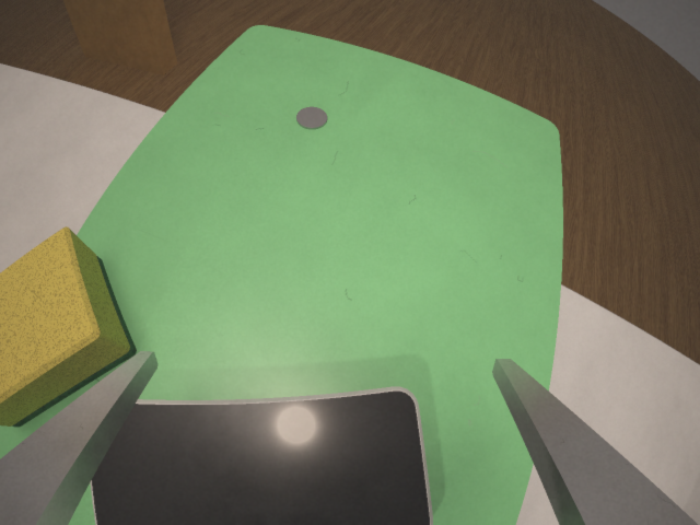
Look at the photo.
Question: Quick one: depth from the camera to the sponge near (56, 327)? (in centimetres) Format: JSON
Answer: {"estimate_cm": 10.5}

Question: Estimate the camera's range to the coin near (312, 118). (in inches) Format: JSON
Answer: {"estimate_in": 8.0}

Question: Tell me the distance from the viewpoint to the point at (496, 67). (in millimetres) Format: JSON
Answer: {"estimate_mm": 1498}

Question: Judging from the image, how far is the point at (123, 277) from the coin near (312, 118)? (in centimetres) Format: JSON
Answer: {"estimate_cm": 13.7}

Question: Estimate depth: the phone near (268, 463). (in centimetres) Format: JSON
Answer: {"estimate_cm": 12.4}

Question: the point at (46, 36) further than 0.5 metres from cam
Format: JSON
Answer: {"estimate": true}

